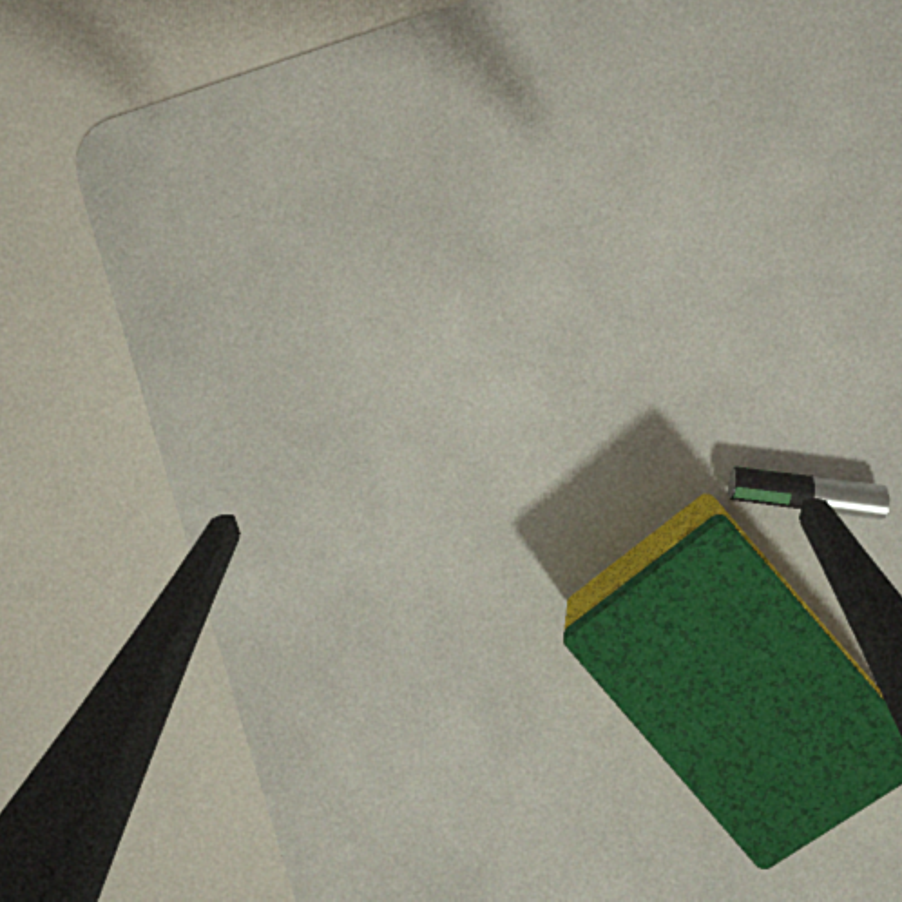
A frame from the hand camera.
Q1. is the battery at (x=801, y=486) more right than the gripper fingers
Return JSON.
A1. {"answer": true}

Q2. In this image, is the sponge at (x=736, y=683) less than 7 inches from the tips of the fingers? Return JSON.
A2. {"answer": true}

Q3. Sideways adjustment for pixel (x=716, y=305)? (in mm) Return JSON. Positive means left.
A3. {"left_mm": -62}

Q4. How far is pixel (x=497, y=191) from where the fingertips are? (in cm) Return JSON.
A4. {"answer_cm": 12.7}

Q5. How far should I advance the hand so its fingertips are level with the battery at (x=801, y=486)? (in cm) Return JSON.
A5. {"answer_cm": 6.6}

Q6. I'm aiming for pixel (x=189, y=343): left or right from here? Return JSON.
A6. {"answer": "left"}

